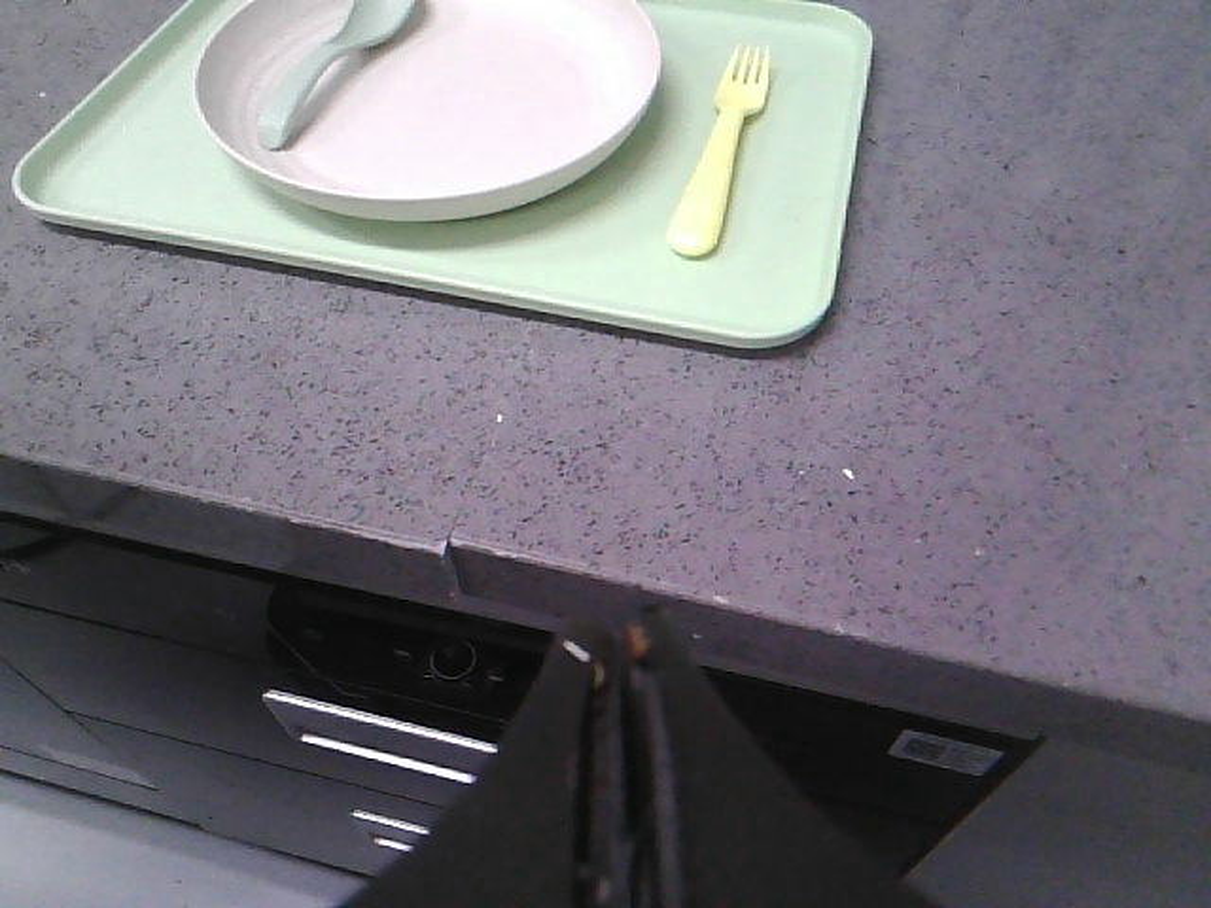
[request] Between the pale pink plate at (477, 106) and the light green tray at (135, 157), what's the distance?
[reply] 0.166 m
